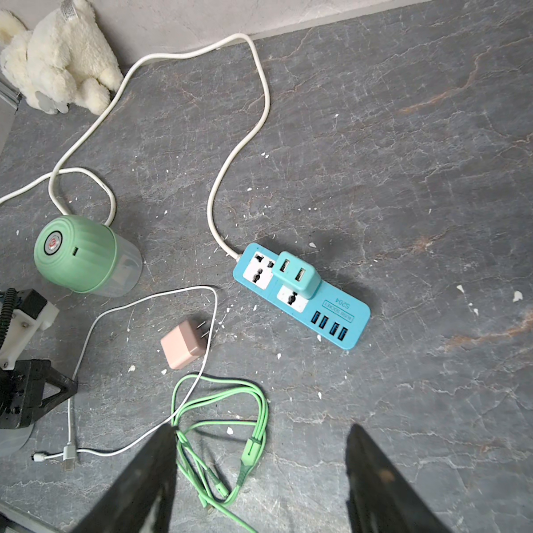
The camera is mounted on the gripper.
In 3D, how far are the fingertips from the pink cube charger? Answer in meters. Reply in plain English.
Straight-line range from the fingertips to the pink cube charger: 0.284 m.

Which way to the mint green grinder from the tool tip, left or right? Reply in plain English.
From the hand's current position, the mint green grinder is to the left.

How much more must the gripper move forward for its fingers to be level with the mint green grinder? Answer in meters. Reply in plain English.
The axial distance from the jaws to the mint green grinder is 0.253 m.

